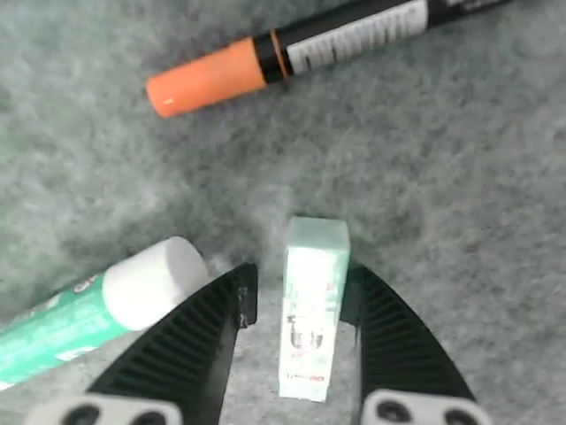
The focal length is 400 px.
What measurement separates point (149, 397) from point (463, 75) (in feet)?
0.339

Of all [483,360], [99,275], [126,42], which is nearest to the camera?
[126,42]

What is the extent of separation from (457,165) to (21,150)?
0.398 ft

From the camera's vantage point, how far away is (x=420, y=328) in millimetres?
99

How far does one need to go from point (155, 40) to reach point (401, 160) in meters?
0.071

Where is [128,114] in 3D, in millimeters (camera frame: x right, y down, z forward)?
(-43, -26, 106)

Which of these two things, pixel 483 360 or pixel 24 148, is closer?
pixel 24 148

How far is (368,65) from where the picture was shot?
0.330ft

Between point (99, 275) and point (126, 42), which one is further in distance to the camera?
point (99, 275)

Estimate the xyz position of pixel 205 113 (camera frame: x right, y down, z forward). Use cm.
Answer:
(-2.3, -2.6, 10.6)

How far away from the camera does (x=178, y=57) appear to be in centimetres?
10.0

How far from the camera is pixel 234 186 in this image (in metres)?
0.115

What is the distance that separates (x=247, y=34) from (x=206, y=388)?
0.269 ft

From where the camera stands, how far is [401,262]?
0.127 metres

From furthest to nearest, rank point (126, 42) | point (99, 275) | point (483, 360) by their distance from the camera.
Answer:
point (483, 360) > point (99, 275) > point (126, 42)

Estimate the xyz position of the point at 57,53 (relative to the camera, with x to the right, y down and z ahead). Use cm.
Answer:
(-5.8, -4.0, 10.0)

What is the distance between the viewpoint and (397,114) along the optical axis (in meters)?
0.106

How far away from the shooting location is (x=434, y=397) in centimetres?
7.5

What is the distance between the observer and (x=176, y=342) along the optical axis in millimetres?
94

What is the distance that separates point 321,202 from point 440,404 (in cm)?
6.1

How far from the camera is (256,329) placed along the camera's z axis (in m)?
0.140

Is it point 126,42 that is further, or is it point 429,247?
point 429,247
